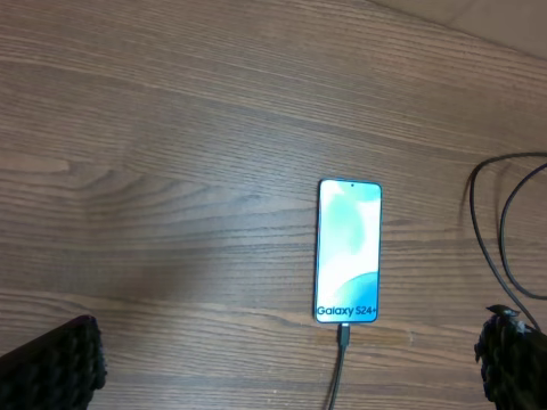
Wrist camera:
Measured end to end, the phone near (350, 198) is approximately fifteen centimetres.
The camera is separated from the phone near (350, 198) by forty-two centimetres.
